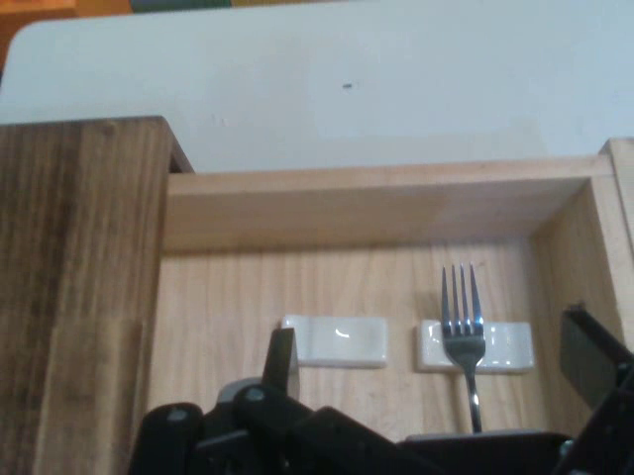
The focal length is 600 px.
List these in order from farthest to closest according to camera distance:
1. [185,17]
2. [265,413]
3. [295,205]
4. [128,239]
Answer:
1. [185,17]
2. [295,205]
3. [128,239]
4. [265,413]

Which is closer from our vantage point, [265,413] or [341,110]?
[265,413]

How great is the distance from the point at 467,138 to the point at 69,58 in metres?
0.378

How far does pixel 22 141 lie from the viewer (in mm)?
370

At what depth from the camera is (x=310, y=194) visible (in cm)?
38.3

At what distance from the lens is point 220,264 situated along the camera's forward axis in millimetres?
445

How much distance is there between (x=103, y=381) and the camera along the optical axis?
30.8 cm

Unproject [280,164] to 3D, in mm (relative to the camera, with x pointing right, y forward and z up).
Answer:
(-31, 510, 62)

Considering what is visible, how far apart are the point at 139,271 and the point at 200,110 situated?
247 mm

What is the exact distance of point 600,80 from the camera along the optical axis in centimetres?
52.4

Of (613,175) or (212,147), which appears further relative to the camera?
(212,147)

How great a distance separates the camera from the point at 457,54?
54.6 cm

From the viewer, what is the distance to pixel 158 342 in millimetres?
425

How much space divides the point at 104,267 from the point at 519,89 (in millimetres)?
380

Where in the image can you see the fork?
[464,347]

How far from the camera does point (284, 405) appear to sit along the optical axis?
0.398ft

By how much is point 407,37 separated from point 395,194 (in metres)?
0.235

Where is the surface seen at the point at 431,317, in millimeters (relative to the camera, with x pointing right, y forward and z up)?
(80, 424, -57)
